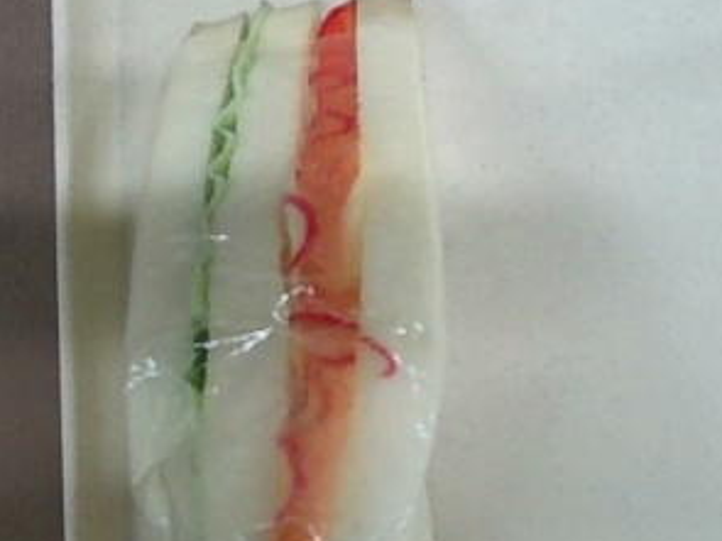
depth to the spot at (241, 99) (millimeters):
170
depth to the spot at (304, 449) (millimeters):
130
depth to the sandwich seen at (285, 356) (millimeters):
139
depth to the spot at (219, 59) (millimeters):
179
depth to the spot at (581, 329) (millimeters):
200
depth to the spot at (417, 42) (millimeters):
176
